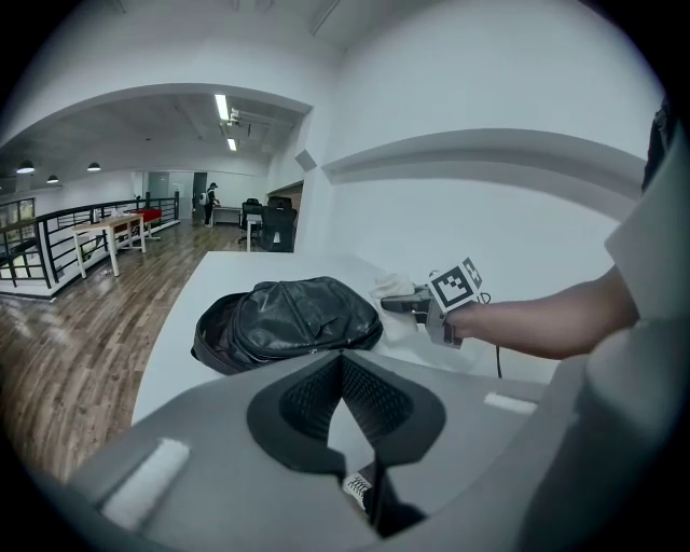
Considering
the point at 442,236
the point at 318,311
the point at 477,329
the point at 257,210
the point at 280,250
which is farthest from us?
the point at 257,210

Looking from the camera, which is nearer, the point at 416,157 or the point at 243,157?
the point at 416,157

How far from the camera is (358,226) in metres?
1.229

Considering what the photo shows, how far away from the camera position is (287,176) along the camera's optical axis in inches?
112.19

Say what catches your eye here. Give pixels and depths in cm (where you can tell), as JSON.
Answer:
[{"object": "worktop", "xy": [182, 322]}, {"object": "backpack", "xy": [286, 318], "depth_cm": 31.3}]

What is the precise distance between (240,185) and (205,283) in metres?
5.705

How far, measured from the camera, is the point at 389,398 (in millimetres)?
59

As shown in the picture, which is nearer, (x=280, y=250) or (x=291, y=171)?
(x=280, y=250)

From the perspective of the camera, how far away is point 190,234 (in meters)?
3.435

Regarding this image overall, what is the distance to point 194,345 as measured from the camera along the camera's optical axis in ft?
0.682

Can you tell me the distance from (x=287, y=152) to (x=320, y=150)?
242.5 centimetres

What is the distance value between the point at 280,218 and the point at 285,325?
214.6 centimetres

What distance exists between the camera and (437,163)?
0.660 meters

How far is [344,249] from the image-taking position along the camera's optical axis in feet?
4.598

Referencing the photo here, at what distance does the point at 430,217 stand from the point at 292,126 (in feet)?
13.024

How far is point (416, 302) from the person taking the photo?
0.280 m

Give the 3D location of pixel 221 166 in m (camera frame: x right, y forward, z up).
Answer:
(-3.813, 4.008, 3.481)

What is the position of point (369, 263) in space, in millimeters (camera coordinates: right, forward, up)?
(202, 1090, 70)
